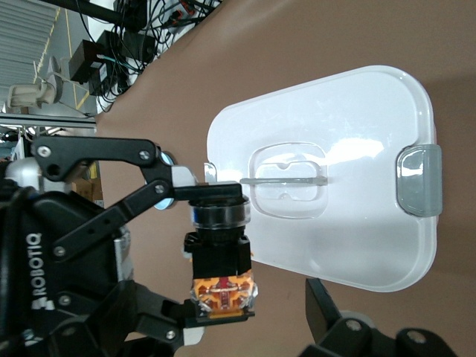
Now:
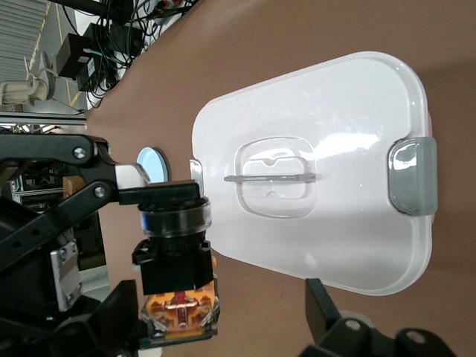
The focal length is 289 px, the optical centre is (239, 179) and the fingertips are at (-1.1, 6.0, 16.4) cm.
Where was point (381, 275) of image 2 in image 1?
[387, 273]
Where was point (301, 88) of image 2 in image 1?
[314, 97]
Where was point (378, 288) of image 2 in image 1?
[383, 285]
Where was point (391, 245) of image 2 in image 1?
[398, 245]
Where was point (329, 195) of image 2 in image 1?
[340, 198]
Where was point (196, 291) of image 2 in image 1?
[238, 277]
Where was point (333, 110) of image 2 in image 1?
[345, 118]
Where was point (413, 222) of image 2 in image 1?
[420, 222]
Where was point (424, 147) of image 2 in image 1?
[430, 154]
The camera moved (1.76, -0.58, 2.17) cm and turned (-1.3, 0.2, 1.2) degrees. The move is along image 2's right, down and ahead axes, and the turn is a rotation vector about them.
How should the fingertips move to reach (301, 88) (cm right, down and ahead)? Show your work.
In image 1: (314, 97)
Lens distortion: small
Corrected for the turn = (314, 97) rotated by (1.3, -0.2, -1.2) degrees = (312, 88)
Disparity in x = 312 − 301 = 11 px
Pixels from centre = 312 − 239 = 73 px
Depth = (focal length × move right − pixels from centre × move ahead) / disparity = (289 × 1.76 − 73 × 2.17) / 11 = (508.64 − 158.41) / 11 = 350.23 / 11 = 31.8 cm
Right of the camera ≈ 6.9 cm
Down from the camera ≈ -10.2 cm
From the fingertips = (right, down, depth) − fingertips = (6.9, -10.2, 31.8) − (-1.1, 6.0, 16.4) = (8.0, -16.2, 15.4) cm
Would closing now pinch that exact spot? no
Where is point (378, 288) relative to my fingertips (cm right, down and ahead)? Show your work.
In image 1: (383, 285)
Lens distortion: small
Corrected for the turn = (383, 285) rotated by (1.3, -0.2, -1.2) degrees = (383, 274)
Disparity in y = 274 − 288 = -14 px
Pixels from centre = 274 − 179 = 95 px
Depth = (focal length × move down − pixels from centre × move ahead) / disparity = (289 × (-0.58) − 95 × 2.17) / (-14) = (-167.62 − 206.15) / (-14) = -373.77 / (-14) = 26.7 cm
Right of the camera ≈ 13.0 cm
Down from the camera ≈ 10.2 cm
From the fingertips = (right, down, depth) − fingertips = (13.0, 10.2, 26.7) − (-1.1, 6.0, 16.4) = (14.1, 4.2, 10.3) cm
Would closing now pinch that exact spot? no
